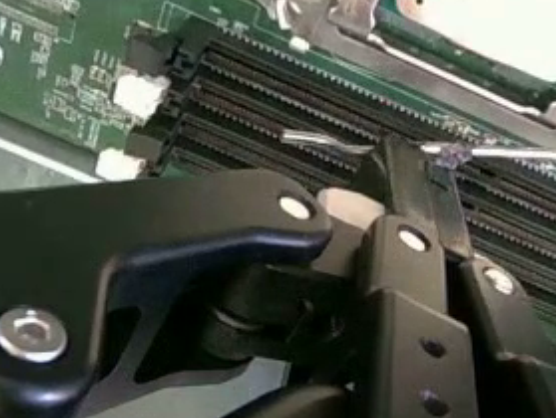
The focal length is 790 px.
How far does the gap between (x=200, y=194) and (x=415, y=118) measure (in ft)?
0.272

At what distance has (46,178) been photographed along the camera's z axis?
196 mm

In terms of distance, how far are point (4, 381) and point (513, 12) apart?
11.8 cm

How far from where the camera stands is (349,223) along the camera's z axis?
0.414 feet

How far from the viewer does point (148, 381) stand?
0.103 m

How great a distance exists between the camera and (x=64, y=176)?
0.198 meters

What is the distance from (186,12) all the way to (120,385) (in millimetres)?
99

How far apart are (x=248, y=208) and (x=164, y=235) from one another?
0.054ft

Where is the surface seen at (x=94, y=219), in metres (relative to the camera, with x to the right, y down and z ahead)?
(-0.021, 0.001, 0.092)

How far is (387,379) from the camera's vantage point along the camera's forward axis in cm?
8.2

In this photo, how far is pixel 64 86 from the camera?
192 mm

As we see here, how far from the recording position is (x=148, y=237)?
9.3 centimetres

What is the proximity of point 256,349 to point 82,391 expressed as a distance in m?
0.041

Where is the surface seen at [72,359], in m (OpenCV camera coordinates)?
(-0.019, 0.014, 0.073)

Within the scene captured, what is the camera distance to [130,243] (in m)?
0.091

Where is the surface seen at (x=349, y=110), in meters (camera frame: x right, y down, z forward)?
(0.016, -0.022, 0.175)

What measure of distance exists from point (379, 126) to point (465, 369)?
9.5 centimetres

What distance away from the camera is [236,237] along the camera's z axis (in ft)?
0.333
